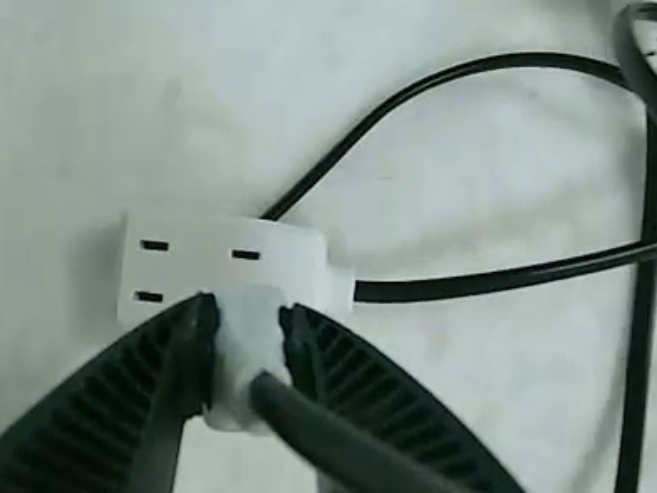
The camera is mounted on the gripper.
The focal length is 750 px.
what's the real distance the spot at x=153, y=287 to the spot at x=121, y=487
approx 9.8 cm
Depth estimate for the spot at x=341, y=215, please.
The depth is 19.8 cm.
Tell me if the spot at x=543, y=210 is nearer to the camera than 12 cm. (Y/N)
N
